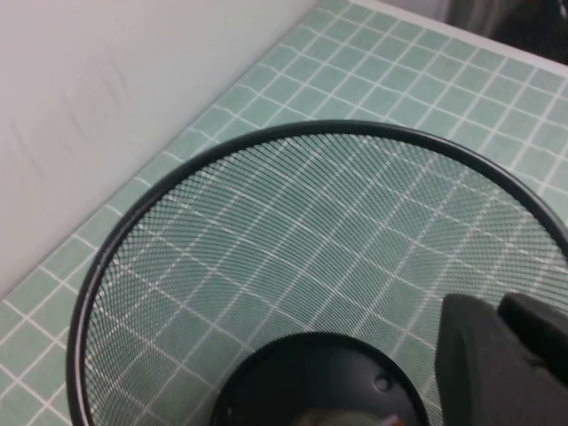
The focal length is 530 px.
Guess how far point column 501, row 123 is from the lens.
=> It's about 0.634 meters away.
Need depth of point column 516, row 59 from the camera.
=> The camera is 0.693 meters from point column 516, row 59.
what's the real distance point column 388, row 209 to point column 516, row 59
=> Somewhere around 0.295 meters.
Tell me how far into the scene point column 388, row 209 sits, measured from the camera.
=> Depth: 0.576 meters.
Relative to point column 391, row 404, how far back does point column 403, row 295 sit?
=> Looks like 0.075 meters.
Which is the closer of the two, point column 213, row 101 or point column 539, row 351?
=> Should be point column 539, row 351.
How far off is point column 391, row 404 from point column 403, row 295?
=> 0.113 meters or so.
